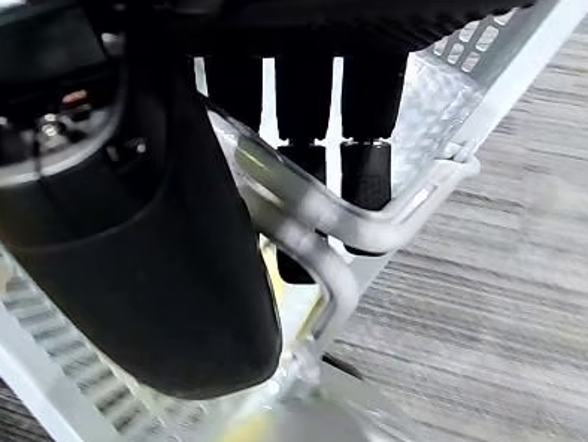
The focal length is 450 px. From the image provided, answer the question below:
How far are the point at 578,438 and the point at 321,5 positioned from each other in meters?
0.65

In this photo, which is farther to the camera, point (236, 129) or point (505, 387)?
point (505, 387)

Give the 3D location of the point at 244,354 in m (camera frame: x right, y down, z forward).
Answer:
(-0.009, 0.024, 0.084)

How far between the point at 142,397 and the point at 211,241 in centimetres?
27.3

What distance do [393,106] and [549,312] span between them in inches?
22.24

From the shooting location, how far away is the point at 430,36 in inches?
2.89

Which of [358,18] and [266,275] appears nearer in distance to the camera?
[358,18]

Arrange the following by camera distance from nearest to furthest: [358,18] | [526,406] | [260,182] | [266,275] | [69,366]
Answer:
[358,18], [266,275], [260,182], [69,366], [526,406]

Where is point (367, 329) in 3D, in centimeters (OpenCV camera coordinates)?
(9.4, 13.7, 59.0)

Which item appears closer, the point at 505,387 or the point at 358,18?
the point at 358,18

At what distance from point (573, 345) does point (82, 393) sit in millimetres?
555

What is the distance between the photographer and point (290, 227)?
0.366ft

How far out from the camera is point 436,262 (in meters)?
0.61

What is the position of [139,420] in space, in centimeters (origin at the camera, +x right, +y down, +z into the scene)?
(-9.7, 12.4, 28.4)

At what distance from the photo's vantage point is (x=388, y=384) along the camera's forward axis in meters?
0.57

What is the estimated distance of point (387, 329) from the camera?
58.9 cm

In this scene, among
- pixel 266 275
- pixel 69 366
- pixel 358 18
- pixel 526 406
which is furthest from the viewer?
pixel 526 406

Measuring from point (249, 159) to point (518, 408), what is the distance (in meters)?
0.57

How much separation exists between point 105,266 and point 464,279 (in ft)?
1.97

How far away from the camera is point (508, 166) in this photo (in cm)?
64.7

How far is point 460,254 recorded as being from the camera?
24.13 inches

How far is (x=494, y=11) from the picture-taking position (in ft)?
0.21

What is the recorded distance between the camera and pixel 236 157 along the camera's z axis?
110 millimetres
